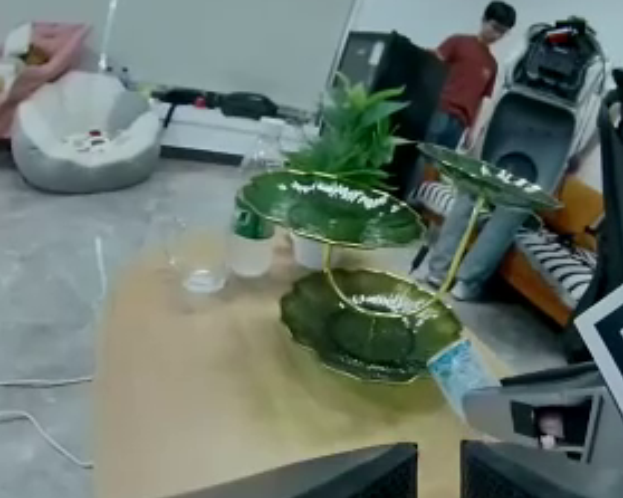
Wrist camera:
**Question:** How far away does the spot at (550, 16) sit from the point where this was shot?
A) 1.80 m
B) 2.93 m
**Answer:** A

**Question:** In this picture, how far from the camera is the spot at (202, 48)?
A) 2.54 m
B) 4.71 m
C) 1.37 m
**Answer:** A

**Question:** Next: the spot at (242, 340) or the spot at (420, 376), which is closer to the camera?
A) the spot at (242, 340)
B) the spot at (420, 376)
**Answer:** B

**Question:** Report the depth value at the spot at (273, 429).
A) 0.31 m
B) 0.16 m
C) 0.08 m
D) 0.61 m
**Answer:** A

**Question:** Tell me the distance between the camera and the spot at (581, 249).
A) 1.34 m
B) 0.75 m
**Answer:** A

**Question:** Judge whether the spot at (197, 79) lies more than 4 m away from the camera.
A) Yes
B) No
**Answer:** B

